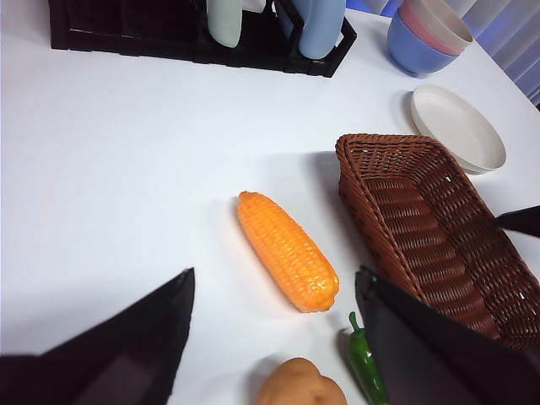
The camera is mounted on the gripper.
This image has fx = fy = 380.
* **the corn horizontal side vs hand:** right
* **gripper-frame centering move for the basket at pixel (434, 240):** right 19.7cm and down 14.0cm
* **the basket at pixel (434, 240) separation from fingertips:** 40.0cm
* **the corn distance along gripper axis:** 19.2cm
